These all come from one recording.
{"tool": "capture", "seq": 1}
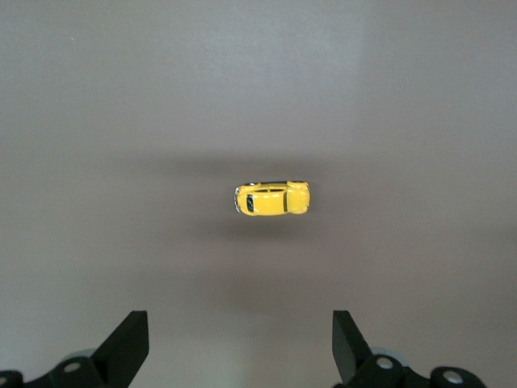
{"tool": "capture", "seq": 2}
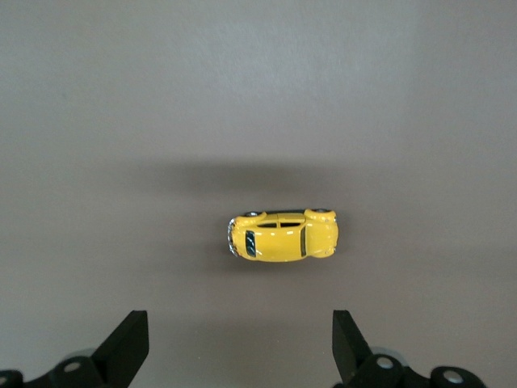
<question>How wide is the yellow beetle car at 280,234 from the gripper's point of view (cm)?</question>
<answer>5.0 cm</answer>
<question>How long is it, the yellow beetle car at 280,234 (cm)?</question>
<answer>10.9 cm</answer>
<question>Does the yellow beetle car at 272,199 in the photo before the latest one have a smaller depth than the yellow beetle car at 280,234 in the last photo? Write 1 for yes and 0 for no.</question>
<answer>0</answer>
